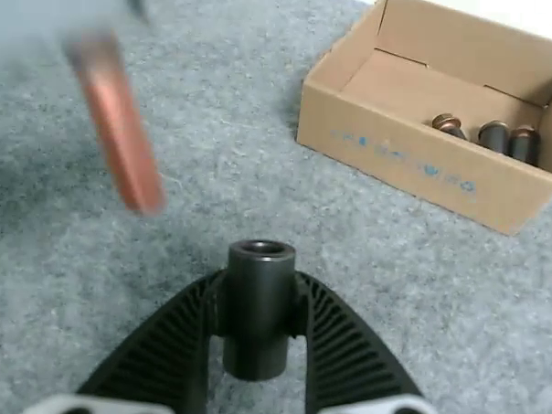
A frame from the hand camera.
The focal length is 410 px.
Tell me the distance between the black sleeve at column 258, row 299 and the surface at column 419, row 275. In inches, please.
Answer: about 5.6 in
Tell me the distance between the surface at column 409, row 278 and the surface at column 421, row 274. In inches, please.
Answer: about 0.3 in
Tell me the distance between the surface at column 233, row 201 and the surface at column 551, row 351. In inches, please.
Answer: about 7.4 in
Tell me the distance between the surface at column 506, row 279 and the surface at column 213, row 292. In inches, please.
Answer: about 7.3 in
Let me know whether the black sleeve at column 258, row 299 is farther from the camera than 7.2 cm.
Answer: yep
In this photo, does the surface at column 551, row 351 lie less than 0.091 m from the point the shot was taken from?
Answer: nope
